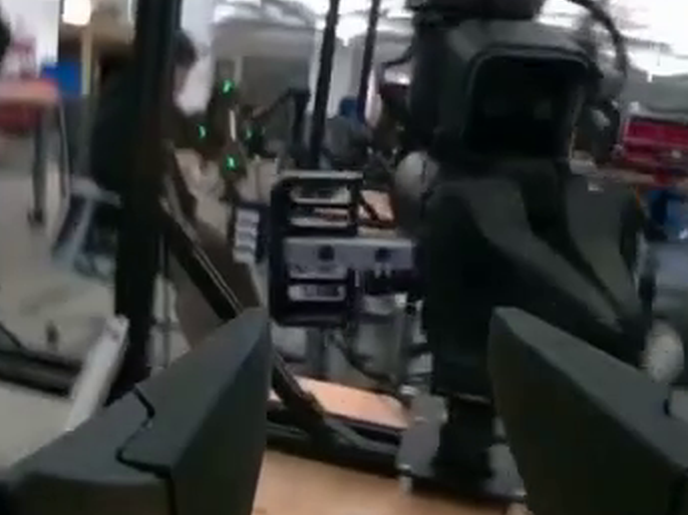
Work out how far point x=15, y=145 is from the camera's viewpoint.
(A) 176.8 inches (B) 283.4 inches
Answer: (A) 176.8 inches
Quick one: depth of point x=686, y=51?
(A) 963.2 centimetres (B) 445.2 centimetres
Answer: (B) 445.2 centimetres
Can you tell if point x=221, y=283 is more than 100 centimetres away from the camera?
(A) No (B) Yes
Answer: (A) No
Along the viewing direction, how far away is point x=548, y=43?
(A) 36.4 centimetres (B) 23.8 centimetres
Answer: (B) 23.8 centimetres
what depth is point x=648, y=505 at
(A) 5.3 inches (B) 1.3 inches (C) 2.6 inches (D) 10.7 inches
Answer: (C) 2.6 inches
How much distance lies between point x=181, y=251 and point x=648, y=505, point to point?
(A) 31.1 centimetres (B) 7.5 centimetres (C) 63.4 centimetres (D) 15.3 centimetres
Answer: (C) 63.4 centimetres
